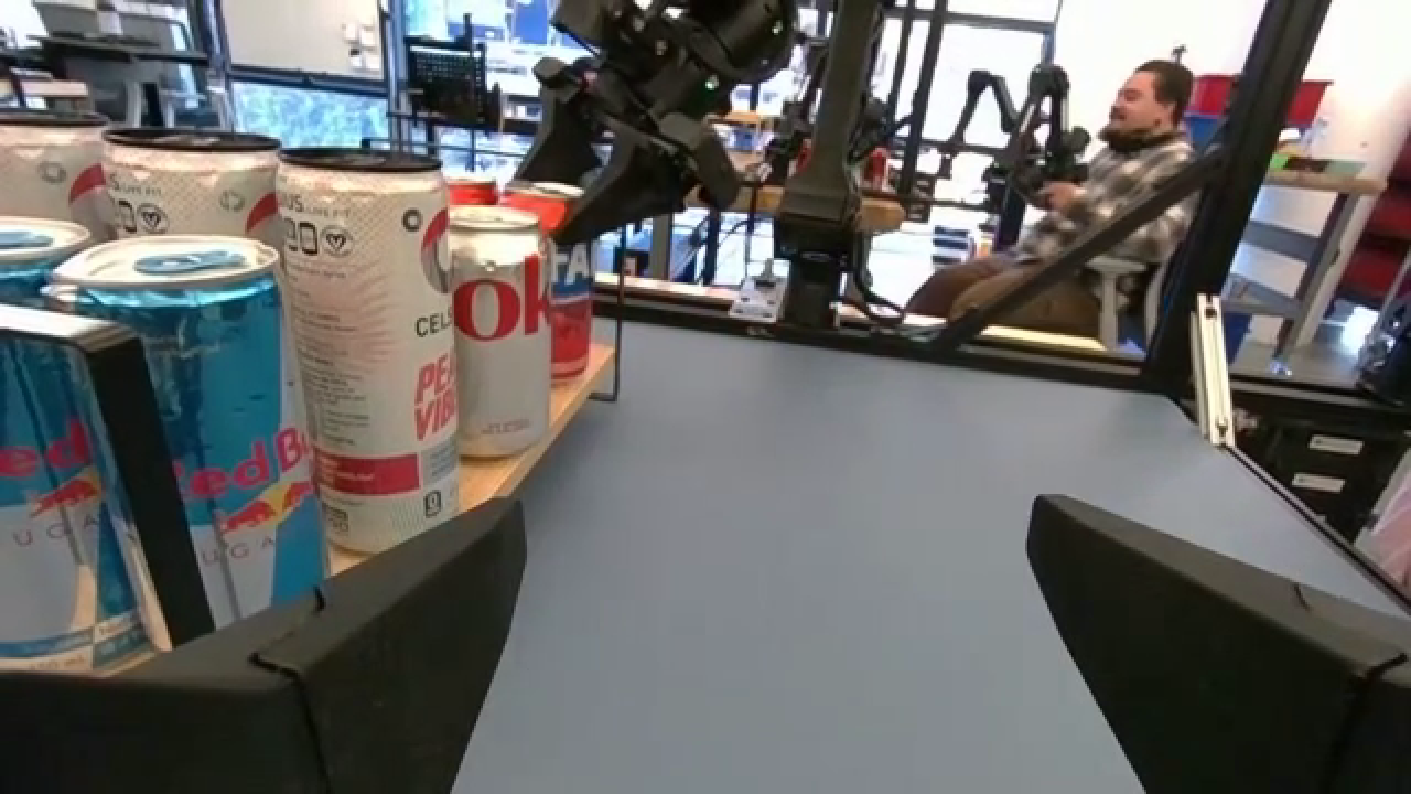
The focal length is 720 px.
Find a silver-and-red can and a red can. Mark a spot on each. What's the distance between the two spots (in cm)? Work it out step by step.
Silver-and-red can: at (497, 252), depth ≈ 33.1 cm
Red can: at (477, 188), depth ≈ 42.6 cm
Difference in the image plane ≈ 7.2 cm
Depth difference = 42.6 − 33.1 = 9.5 cm
Straight-line distance = √(difference in the image plane² + depth difference²) = √(7.2² + 9.5²) = 11.9 cm
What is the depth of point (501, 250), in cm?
33.2
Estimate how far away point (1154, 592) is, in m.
0.080
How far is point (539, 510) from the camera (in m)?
0.428
